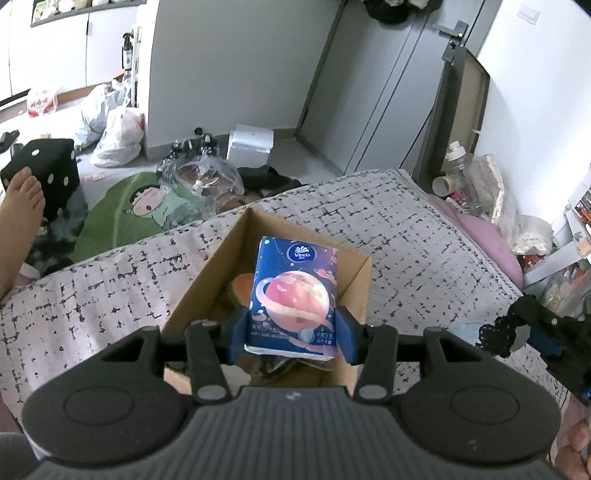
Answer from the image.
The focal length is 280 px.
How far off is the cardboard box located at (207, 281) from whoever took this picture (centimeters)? 24.6 centimeters
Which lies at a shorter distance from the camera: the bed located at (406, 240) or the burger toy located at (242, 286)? The burger toy
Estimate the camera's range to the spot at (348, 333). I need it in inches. 4.2 inches
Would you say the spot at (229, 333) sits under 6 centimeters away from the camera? Nope
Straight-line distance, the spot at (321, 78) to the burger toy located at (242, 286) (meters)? 1.410 meters
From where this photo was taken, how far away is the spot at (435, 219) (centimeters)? 53.1 centimeters
